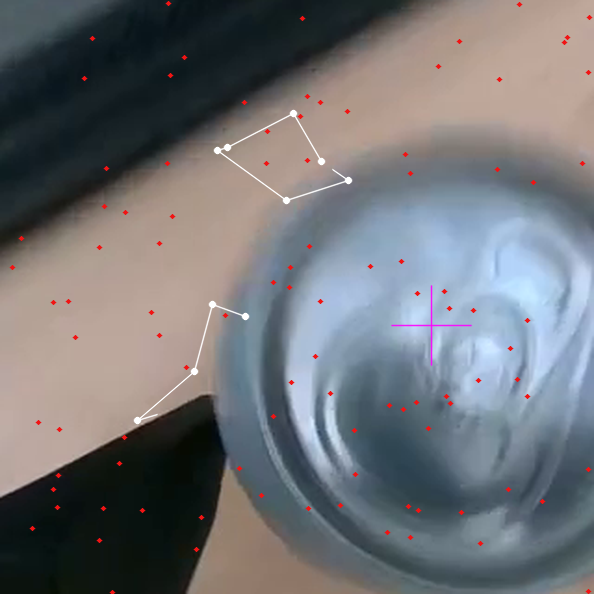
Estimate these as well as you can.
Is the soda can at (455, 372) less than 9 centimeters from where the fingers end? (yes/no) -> Yes
